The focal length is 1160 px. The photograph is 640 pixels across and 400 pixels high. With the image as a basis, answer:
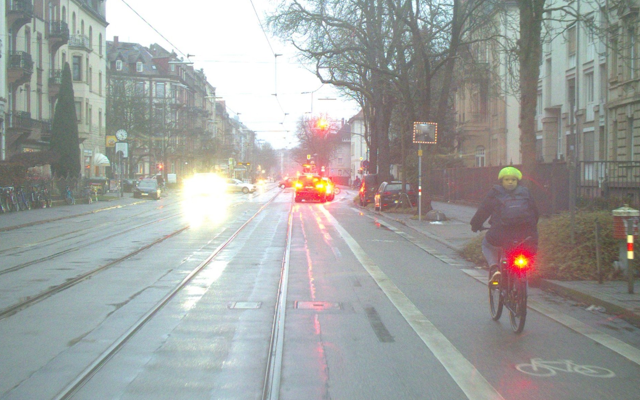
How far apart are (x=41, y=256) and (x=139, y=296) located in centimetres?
775

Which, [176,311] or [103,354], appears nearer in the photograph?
[103,354]

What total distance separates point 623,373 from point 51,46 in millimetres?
73056

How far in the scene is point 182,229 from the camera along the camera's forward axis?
3231 cm

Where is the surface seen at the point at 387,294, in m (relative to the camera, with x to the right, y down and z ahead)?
(0.90, 1.26, 15.52)

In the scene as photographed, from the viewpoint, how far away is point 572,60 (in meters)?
63.3

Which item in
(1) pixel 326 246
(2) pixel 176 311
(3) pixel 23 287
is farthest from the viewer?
(1) pixel 326 246

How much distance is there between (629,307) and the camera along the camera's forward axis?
13.6 m

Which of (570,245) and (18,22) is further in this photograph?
(18,22)

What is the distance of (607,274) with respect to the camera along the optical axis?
17355 millimetres

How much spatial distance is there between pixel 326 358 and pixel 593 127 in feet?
167

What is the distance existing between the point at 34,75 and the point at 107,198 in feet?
31.6

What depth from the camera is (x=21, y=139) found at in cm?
6961

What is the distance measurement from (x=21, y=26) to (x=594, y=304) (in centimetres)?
6165

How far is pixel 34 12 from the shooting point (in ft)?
228

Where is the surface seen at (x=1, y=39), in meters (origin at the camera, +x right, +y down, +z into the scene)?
(-16.80, -8.38, 60.99)

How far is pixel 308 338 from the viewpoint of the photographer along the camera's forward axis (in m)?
11.2

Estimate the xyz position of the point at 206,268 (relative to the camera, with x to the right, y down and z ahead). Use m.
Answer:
(-1.90, 1.15, 19.46)

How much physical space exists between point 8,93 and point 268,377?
2406 inches

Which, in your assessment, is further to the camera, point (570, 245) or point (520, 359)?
point (570, 245)

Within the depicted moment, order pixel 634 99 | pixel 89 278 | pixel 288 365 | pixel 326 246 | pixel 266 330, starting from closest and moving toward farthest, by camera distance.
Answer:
pixel 288 365 < pixel 266 330 < pixel 89 278 < pixel 326 246 < pixel 634 99

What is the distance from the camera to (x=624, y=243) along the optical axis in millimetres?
17928

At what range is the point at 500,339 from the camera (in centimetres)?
1147
